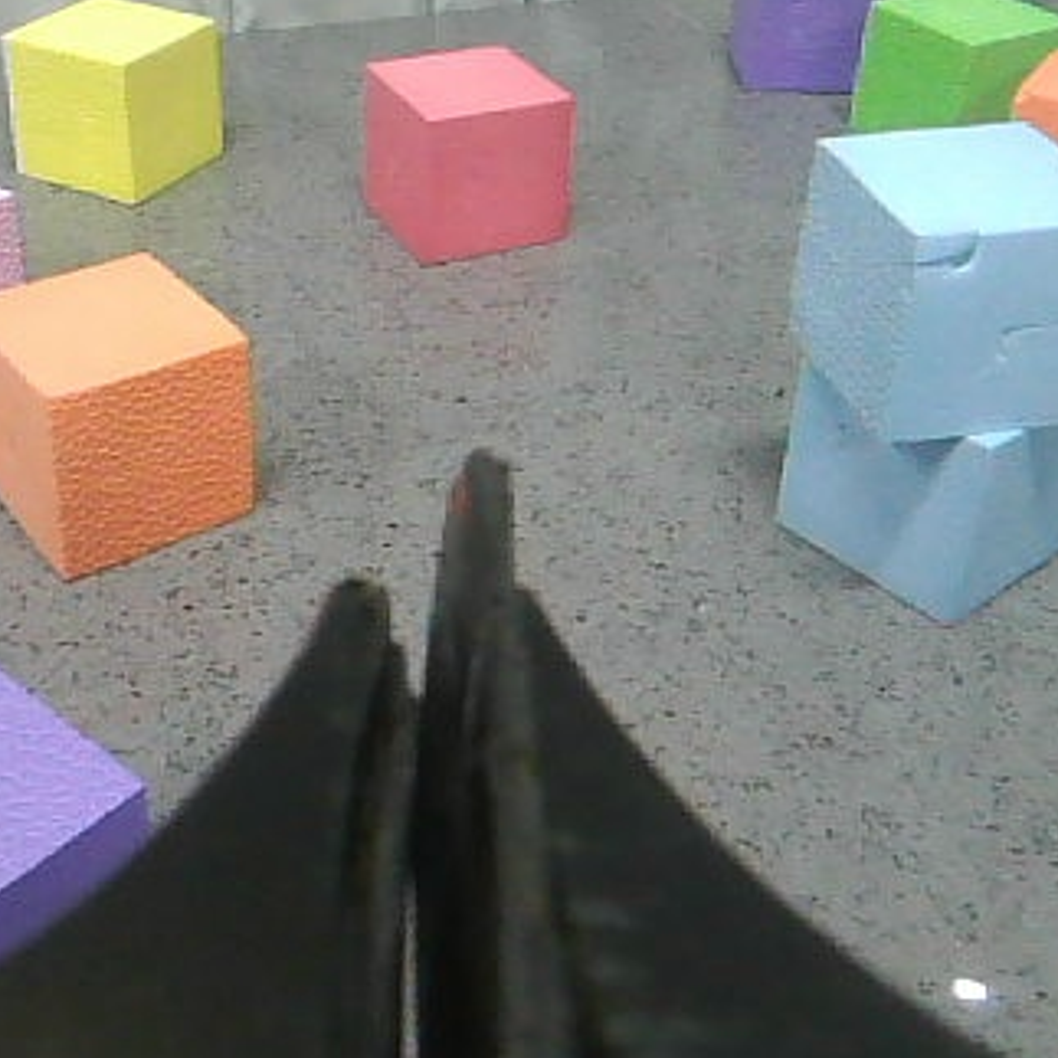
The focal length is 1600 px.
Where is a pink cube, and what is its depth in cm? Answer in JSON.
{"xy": [470, 132], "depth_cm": 58.6}
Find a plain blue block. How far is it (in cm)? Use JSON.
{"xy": [944, 522], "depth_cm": 42.6}
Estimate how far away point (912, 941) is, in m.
0.348
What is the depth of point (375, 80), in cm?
61.4
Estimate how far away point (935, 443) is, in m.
0.421
